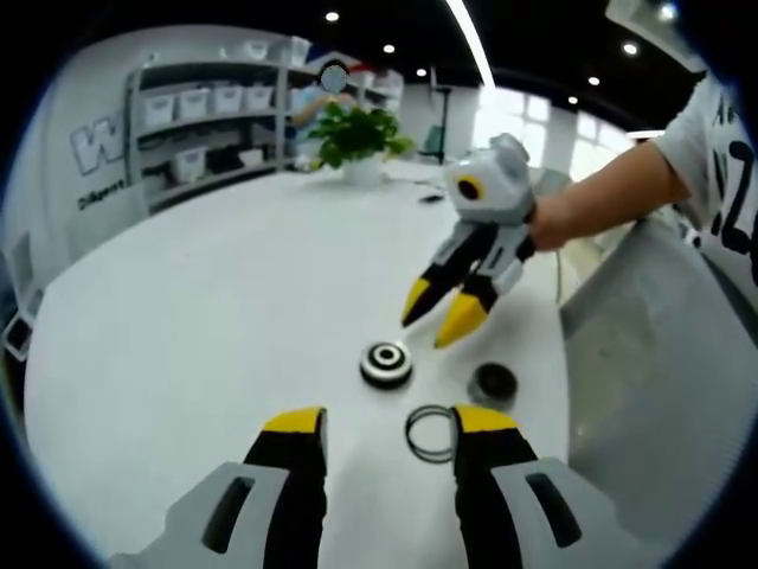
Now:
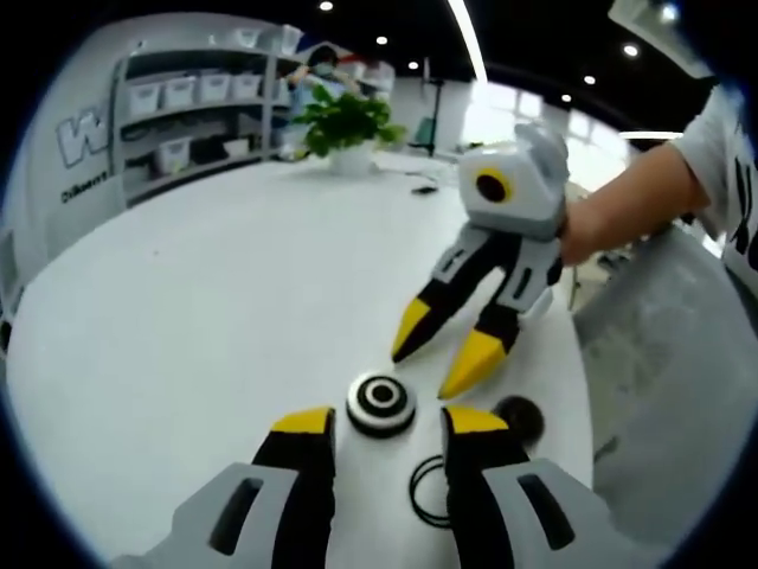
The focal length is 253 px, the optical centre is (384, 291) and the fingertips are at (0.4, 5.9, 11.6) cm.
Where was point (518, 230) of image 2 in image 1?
[492, 220]
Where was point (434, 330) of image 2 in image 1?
[434, 302]
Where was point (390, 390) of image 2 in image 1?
[392, 353]
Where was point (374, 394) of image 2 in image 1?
[380, 354]
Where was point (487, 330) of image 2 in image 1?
[468, 292]
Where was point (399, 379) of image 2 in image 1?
[400, 346]
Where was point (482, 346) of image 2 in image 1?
[464, 304]
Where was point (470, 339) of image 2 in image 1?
[456, 300]
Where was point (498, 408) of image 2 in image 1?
[478, 371]
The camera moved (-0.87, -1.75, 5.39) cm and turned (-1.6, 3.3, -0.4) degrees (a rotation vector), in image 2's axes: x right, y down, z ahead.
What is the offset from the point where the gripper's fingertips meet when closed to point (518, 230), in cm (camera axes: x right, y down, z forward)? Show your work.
Match in image 1: (492, 220)
Lens distortion: too large to triangulate
Depth ≈ 16.1 cm
Right of the camera ≈ 9.6 cm
Down from the camera ≈ -4.4 cm
From the fingertips = (right, down, depth) - fingertips = (9.6, -4.4, 16.1) - (0.4, 5.9, 11.6) = (9.2, -10.3, 4.5) cm
Would the fingertips close on that exact spot? no
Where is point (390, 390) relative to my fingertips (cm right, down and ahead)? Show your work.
Match in image 1: (392, 353)
Lens distortion: too large to triangulate
Depth ≈ 14.6 cm
Right of the camera ≈ 0.3 cm
Down from the camera ≈ 6.0 cm
From the fingertips = (right, down, depth) - fingertips = (0.3, 6.0, 14.6) - (0.4, 5.9, 11.6) = (-0.1, 0.1, 3.0) cm
Would the fingertips close on that exact spot? no
